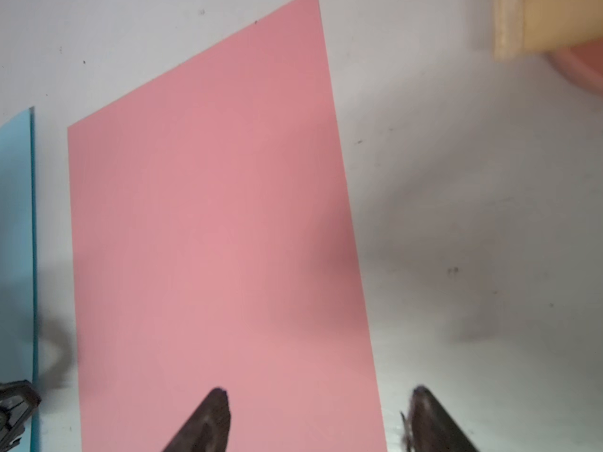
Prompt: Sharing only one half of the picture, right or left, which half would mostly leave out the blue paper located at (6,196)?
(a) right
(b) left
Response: (a) right

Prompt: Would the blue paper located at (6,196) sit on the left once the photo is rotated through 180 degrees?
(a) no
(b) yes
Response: (a) no

